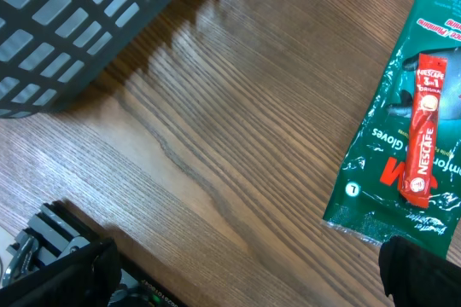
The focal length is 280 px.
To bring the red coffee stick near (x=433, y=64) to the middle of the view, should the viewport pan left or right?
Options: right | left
right
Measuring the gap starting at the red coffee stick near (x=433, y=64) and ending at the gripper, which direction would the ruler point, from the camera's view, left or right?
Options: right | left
left
